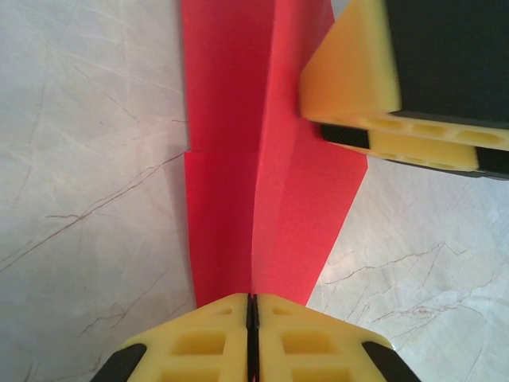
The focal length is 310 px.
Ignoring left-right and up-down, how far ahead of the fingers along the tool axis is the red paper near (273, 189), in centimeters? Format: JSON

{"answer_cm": 4.0}

